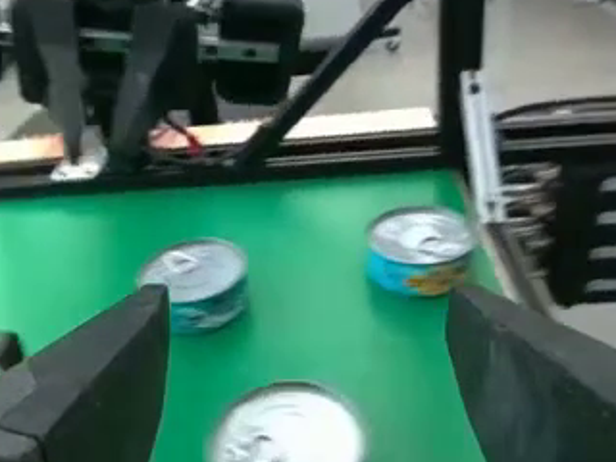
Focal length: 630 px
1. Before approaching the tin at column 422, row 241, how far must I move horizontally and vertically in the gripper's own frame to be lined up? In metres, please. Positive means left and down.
[-0.119, 0.140]
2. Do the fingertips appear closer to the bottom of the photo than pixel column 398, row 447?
no
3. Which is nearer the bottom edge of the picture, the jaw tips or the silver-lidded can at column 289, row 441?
the silver-lidded can at column 289, row 441
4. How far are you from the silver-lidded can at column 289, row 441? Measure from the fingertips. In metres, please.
0.251
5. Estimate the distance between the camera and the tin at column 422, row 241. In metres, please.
0.483
